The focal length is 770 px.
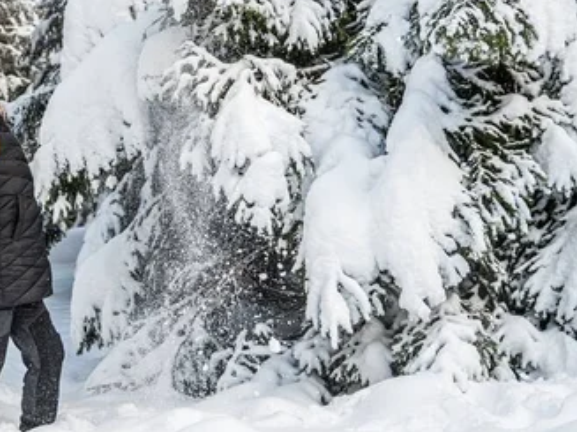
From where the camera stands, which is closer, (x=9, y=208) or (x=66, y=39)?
(x=9, y=208)

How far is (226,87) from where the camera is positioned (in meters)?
4.73

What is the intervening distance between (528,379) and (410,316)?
79 cm

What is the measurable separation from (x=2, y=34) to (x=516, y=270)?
1952cm

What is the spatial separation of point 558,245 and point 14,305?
305 cm

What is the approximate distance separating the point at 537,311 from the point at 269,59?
2.19m

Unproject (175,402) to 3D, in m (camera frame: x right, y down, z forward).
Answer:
(-0.75, 1.23, 5.14)

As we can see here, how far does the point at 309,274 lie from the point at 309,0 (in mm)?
1830

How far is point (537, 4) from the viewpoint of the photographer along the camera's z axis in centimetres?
426

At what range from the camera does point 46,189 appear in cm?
527

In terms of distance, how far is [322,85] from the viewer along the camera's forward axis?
488 cm

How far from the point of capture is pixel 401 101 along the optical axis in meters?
4.79

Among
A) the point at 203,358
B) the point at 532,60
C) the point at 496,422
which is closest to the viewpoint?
the point at 496,422

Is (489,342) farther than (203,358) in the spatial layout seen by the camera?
No

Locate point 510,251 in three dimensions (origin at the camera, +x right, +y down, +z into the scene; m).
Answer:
(1.32, 0.20, 4.81)

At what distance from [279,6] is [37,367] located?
102 inches

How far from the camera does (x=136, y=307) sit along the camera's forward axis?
6.43 meters

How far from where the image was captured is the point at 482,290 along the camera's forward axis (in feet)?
15.7

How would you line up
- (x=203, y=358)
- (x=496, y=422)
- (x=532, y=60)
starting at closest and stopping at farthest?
1. (x=496, y=422)
2. (x=532, y=60)
3. (x=203, y=358)

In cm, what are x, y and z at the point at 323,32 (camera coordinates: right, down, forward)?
(23, -119, 502)

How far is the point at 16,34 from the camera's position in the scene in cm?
2172

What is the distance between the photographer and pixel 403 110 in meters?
4.46

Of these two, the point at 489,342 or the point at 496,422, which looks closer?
the point at 496,422
